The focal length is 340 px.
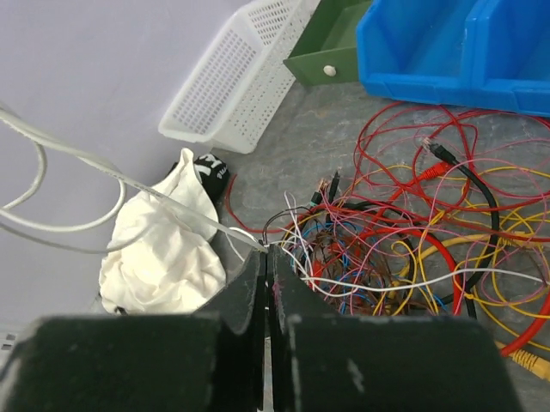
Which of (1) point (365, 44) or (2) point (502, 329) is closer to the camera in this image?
(2) point (502, 329)

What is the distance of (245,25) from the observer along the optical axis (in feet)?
2.531

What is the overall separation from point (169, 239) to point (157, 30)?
45.6cm

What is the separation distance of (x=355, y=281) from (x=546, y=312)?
0.164 m

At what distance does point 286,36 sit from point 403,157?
0.320m

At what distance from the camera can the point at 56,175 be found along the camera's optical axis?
64.5cm

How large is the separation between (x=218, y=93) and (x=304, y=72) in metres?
0.260

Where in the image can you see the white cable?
(125, 179)

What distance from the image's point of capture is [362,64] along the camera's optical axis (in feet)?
1.469

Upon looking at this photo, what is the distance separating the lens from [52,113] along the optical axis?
0.614 m

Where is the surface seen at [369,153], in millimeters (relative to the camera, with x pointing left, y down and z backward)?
(-134, -75, -467)

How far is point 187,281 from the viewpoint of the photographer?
19.62 inches

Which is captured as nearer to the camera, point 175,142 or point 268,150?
point 268,150

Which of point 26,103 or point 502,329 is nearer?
point 502,329

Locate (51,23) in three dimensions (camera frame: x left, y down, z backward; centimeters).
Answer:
(38.6, -32.0, -57.9)

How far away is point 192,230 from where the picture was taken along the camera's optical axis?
0.591 meters

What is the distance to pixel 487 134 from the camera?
37.6 centimetres

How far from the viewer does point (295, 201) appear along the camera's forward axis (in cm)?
51.3
